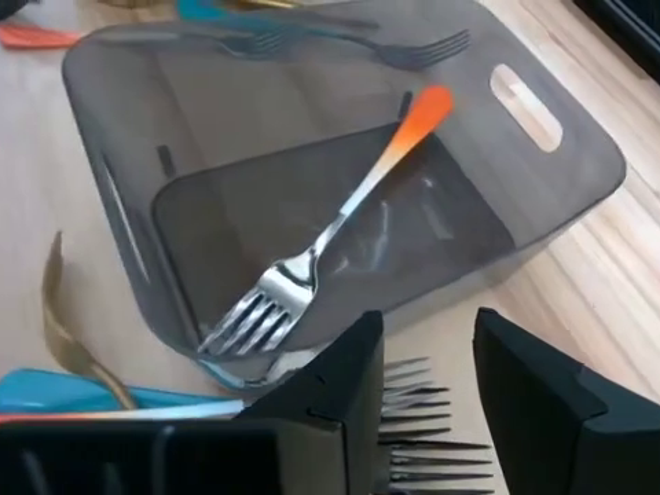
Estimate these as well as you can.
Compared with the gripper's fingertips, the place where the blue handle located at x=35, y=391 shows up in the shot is lower.
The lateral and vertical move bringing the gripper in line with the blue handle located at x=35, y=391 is 14.6 cm left and 5.4 cm down.
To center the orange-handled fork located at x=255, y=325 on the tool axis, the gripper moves 7.2 cm left and 4.7 cm down.
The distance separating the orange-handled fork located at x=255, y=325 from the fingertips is 11.8 cm.
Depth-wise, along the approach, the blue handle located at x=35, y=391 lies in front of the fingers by 4.3 cm.
